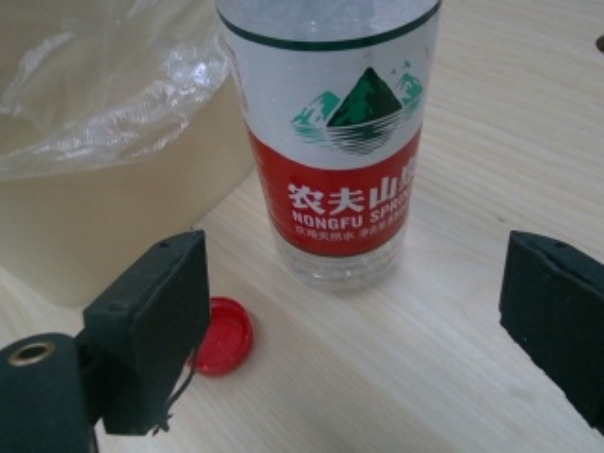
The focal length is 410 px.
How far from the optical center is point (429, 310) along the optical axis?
18.1 centimetres

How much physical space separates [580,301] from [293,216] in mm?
96

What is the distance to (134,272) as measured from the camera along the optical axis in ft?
0.254

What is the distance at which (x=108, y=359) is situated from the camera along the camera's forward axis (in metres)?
0.066

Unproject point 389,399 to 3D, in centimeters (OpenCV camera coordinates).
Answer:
(3.4, 6.7, 15.9)

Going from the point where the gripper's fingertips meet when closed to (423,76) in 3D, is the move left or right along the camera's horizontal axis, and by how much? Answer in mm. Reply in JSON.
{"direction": "right", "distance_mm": 20}

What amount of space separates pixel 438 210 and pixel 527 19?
0.238m

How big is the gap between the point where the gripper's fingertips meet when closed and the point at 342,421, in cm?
8.1

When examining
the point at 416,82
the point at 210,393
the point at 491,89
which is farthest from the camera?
the point at 491,89

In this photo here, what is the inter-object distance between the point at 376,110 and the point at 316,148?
0.79 inches

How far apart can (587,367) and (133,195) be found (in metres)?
0.175

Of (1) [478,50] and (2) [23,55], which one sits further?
(1) [478,50]

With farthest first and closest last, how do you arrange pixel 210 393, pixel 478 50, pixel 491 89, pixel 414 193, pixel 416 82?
pixel 478 50, pixel 491 89, pixel 414 193, pixel 210 393, pixel 416 82

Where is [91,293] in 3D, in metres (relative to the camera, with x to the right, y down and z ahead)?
(-0.100, 0.032, 0.198)

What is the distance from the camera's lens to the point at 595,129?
24.5 cm

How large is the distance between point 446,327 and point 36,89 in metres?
0.176

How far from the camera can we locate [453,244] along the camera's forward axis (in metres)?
0.202

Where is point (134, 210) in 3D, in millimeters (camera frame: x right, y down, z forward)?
(-76, -7, 191)

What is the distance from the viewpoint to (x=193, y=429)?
0.524 feet

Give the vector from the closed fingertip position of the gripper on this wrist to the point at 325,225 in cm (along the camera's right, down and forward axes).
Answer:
(-0.5, -0.7, 3.3)

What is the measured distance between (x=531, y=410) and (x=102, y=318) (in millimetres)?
156

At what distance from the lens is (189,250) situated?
0.281 feet

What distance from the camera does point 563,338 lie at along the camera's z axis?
2.93 inches

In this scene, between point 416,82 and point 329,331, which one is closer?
point 416,82

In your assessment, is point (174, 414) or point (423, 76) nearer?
point (423, 76)

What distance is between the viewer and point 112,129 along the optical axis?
0.484ft

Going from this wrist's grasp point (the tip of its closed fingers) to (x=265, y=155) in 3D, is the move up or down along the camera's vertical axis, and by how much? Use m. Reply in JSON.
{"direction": "up", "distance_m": 0.029}
